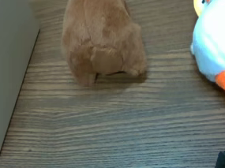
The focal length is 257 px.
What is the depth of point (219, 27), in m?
0.219
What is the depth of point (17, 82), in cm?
28.8
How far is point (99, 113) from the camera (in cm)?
25.6
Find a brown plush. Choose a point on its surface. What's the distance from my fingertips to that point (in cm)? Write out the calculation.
Where the fingertips would meet: pixel (88, 166), depth ≈ 9.5 cm
Brown plush: pixel (101, 29), depth ≈ 23.1 cm
Forward = object depth − fingertip depth = 23.1 − 9.5 = 13.6 cm
Right of the fingertips ≈ 1.1 cm
Down from the fingertips ≈ -7.3 cm
Total distance = √(forward² + right² + down²) = √(13.6² + 1.1² + (-7.3)²) = 15.5 cm
